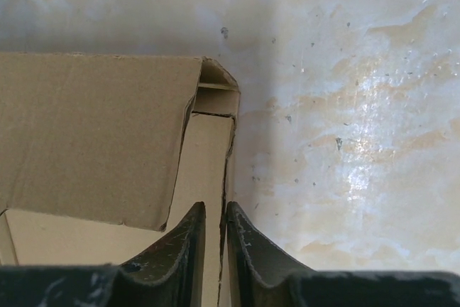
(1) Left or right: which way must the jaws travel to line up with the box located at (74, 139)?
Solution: left
